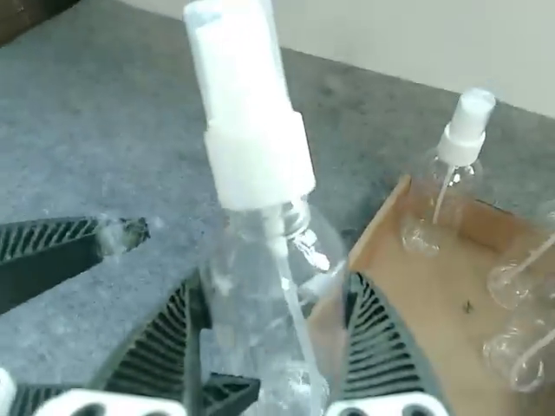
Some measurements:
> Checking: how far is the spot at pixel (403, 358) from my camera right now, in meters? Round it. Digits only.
0.09
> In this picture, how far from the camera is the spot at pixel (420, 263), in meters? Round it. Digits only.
0.30
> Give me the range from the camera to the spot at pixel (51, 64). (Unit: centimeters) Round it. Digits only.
52
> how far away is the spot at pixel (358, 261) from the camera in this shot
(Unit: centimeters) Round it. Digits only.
28
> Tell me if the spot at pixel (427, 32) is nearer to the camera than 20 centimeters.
No
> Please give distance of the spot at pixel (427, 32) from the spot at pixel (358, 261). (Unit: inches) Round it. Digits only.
10
